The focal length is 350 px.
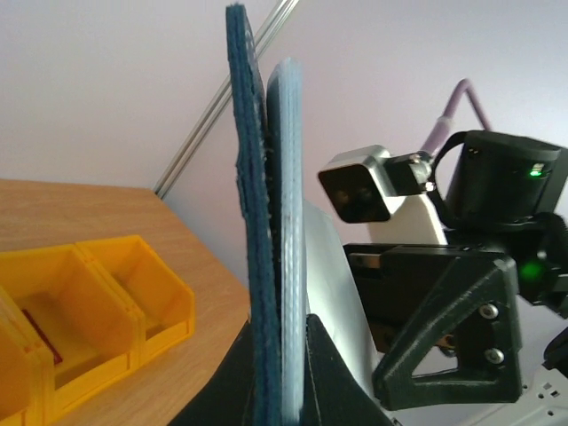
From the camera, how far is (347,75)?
0.78 meters

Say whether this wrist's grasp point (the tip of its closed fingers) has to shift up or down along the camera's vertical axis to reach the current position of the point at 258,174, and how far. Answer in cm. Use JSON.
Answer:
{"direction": "up", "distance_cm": 4.2}

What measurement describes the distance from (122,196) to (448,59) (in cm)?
76.8

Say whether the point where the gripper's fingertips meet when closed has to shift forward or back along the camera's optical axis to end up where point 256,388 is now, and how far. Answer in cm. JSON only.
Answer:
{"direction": "back", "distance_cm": 3.1}

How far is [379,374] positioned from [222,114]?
84.3cm

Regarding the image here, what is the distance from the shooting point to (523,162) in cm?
21.0

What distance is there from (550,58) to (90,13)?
803 millimetres

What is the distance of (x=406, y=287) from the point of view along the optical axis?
18.0 centimetres

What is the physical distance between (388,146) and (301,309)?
726 millimetres

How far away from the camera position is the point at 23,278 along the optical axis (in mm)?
409

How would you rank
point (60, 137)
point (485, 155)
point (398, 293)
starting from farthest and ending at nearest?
point (60, 137), point (485, 155), point (398, 293)

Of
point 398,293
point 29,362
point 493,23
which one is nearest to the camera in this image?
point 398,293

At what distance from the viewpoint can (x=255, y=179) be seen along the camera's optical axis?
0.07 m

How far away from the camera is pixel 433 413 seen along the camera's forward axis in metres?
0.72

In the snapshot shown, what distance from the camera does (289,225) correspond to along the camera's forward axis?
7.6 centimetres

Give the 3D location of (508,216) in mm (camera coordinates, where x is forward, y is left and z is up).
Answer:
(220, -145, -4)

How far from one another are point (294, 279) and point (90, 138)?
73.1 cm

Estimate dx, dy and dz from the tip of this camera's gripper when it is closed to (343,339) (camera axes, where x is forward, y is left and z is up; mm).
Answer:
(36, -23, -15)

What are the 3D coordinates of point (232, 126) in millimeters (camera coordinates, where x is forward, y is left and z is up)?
(882, 125, 213)

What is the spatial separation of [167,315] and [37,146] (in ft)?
1.24

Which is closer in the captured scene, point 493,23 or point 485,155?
point 485,155

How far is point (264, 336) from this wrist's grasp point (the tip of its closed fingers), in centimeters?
2.7

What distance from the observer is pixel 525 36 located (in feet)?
2.16

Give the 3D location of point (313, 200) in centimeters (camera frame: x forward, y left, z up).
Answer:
(80.5, -7.5, 2.4)

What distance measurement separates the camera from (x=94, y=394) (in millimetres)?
367

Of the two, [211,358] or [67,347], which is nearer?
[67,347]
